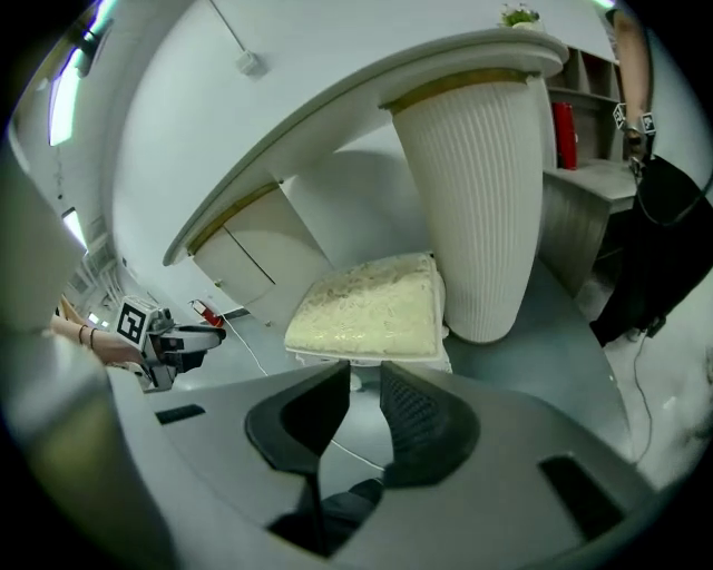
How far do you reckon the surface at 248,245 is from the surface at 407,297 (metres)? Roughly is fine.
0.43 m.
What's the z-distance of the surface at 302,287 from the camera (metres)? Roughly is fine.
0.56 m.
What depth does the camera see the surface at 248,245 at (metres)? Roughly is fine.
0.41 m.
